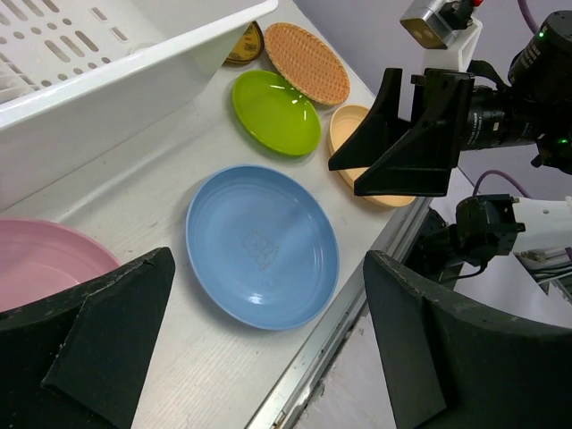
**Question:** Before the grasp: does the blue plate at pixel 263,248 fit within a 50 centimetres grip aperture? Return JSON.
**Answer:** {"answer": true}

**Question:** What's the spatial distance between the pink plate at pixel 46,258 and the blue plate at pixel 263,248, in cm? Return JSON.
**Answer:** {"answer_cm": 22.2}

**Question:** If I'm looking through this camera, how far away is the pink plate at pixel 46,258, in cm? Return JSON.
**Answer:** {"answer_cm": 30.5}

